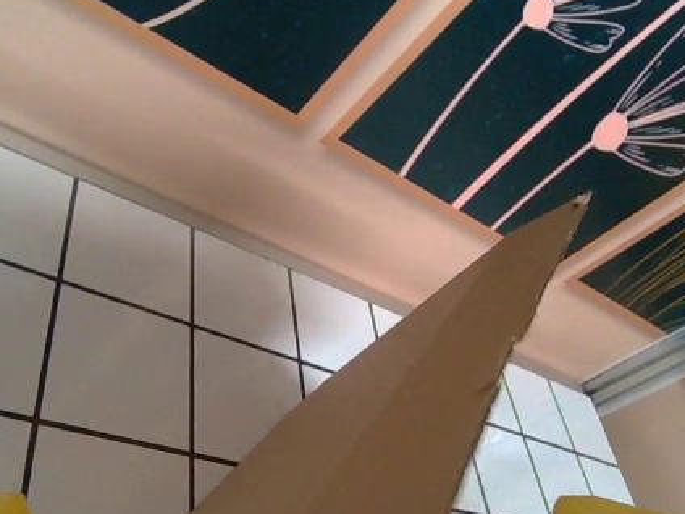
How far from the camera would you say point (569, 450) is?
=> ~73.1 centimeters
Give me the range from the camera to point (622, 136).
=> ~57.6 centimeters
Distance of point (231, 57) from the lens?
=> ~45.8 centimeters
